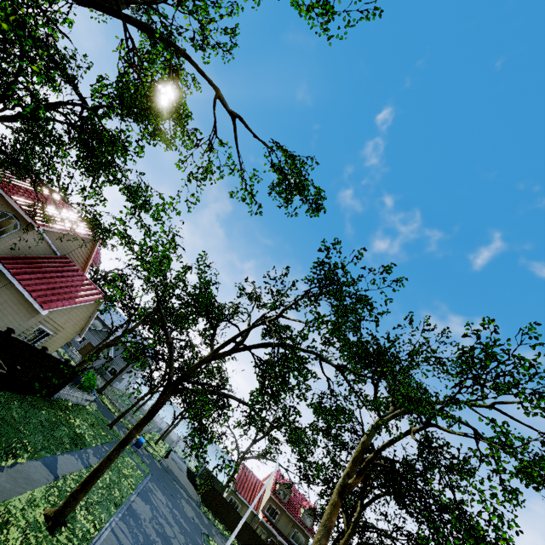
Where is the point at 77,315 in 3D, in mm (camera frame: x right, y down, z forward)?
(-14917, 3297, 20891)

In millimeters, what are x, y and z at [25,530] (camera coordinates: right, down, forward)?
(-7287, 7639, 8055)

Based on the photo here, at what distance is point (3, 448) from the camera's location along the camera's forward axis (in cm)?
1000

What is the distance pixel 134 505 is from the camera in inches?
660

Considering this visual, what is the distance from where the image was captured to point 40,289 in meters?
18.2

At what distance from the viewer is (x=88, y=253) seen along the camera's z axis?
80.3 feet

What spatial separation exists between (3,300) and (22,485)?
42.0 feet

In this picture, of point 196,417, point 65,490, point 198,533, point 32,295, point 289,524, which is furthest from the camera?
point 289,524

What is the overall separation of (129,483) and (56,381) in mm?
17268

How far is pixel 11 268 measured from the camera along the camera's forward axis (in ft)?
59.1

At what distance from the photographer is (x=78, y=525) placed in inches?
410

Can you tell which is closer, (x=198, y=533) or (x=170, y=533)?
(x=170, y=533)

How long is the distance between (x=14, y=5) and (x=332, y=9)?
500 inches

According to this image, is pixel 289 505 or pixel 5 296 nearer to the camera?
pixel 5 296

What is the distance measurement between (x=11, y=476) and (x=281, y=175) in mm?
20161

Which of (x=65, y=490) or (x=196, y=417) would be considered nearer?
(x=196, y=417)

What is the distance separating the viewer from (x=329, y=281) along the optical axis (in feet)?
32.2

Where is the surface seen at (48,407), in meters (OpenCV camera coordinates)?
(-13.48, 8.14, 16.44)

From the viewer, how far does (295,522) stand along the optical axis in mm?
40719

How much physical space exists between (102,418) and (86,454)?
38.4 feet

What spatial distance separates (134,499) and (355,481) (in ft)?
53.8

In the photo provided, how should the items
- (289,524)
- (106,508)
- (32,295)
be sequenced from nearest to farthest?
(106,508)
(32,295)
(289,524)

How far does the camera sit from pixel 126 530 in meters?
13.4
